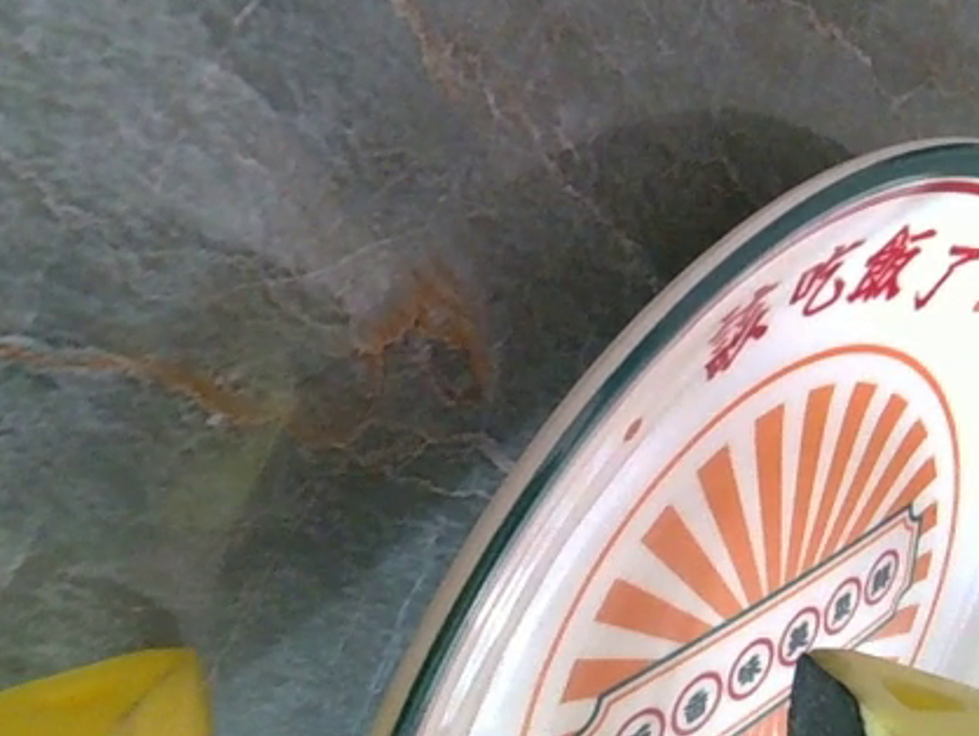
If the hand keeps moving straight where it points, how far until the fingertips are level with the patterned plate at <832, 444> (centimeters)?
5.8 cm.
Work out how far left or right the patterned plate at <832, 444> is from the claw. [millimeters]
53 mm to the right.
